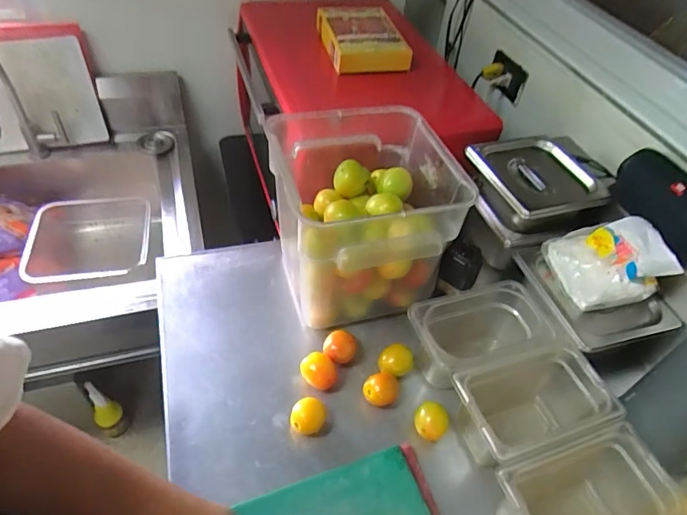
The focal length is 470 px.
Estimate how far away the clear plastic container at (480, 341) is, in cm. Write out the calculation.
Endpoints: (419, 361), (553, 325)
Actual size: about 18.4 cm
Size in the image = sqrt((553 - 419)^2 + (361 - 325)^2) = 139 px
Distance from the camera = focal length * actual size / size in the image = 470 * 18.4 / 139 = 62.2 cm
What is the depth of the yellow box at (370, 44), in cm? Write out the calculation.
Endpoints: (321, 41), (406, 42)
Actual size: about 16.5 cm
Size in the image = sqrt((406 - 321)^2 + (42 - 41)^2) = 85 px
Distance from the camera = focal length * actual size / size in the image = 470 * 16.5 / 85 = 91.2 cm
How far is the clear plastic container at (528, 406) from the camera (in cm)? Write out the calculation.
Endpoints: (458, 429), (607, 386)
Actual size: about 18.6 cm
Size in the image = sqrt((607 - 458)^2 + (429 - 386)^2) = 155 px
Distance from the camera = focal length * actual size / size in the image = 470 * 18.6 / 155 = 56.4 cm
